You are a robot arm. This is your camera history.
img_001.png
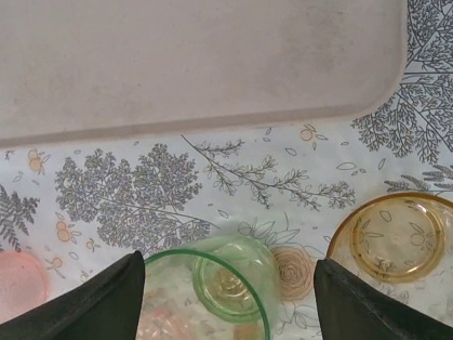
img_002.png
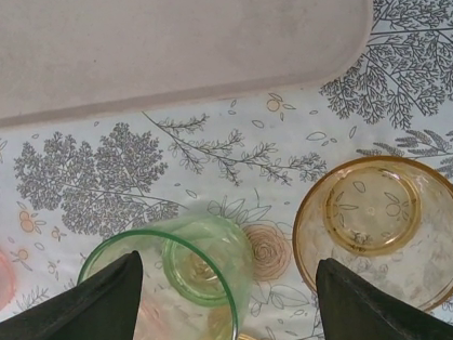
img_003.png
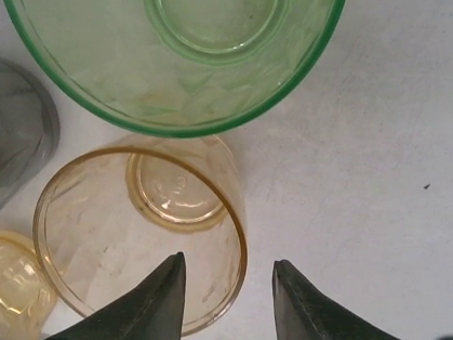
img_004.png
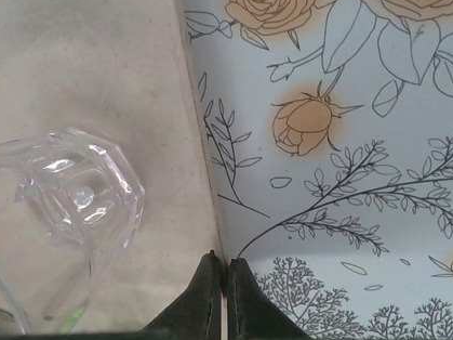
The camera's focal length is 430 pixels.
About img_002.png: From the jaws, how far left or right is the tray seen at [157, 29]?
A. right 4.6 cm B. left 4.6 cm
B. left 4.6 cm
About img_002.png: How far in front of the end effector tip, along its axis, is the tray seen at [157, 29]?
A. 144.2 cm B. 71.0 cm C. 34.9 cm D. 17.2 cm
D. 17.2 cm
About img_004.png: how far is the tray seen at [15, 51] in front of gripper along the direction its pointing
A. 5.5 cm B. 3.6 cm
A. 5.5 cm
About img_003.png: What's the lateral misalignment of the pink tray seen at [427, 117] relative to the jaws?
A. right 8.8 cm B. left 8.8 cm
A. right 8.8 cm
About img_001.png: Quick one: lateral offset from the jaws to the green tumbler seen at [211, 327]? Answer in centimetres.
Left 1.4 cm.
